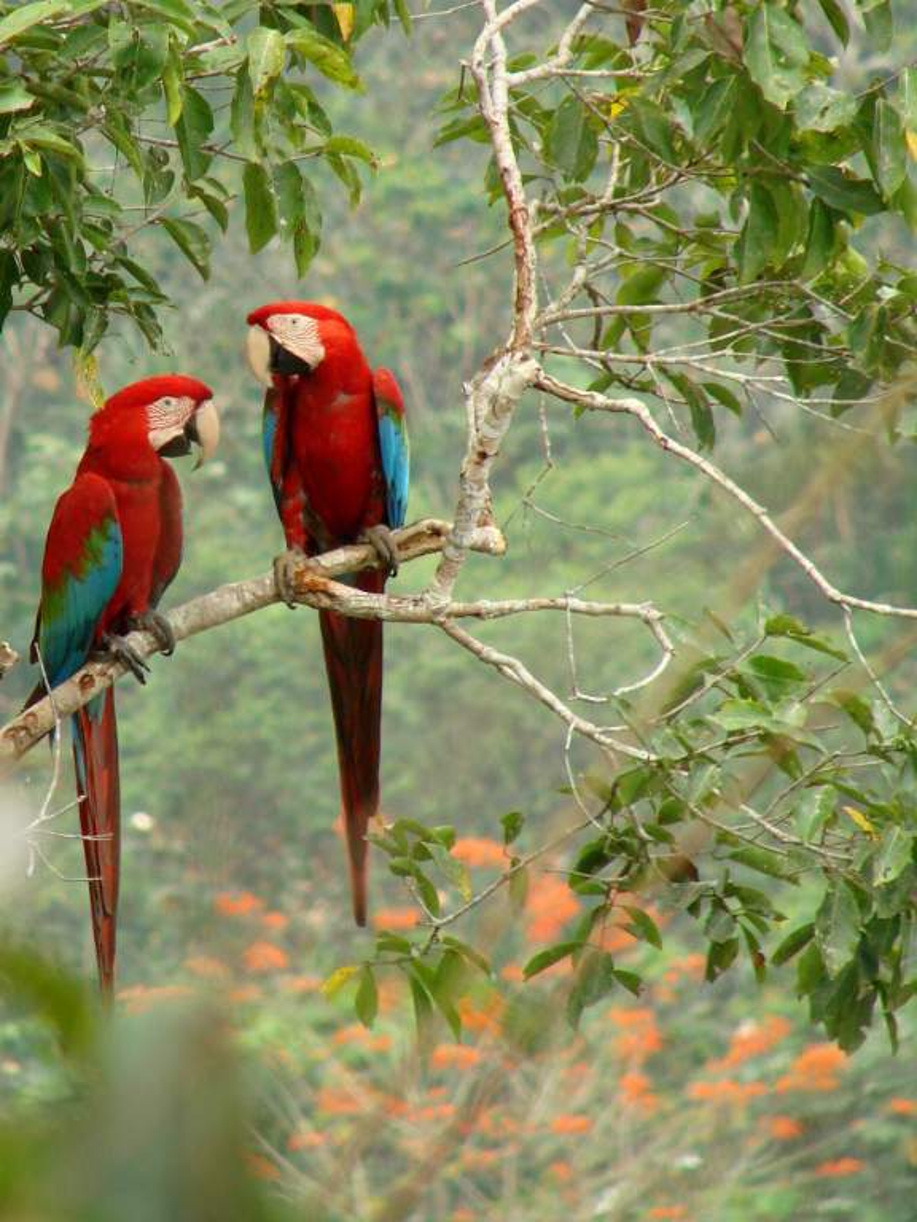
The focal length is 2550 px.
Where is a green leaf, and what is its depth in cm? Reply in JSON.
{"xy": [889, 148], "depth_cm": 288.3}
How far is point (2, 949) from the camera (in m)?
1.577
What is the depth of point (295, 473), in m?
3.795
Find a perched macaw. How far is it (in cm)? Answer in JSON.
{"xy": [335, 511], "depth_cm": 379.8}
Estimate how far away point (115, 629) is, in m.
3.736
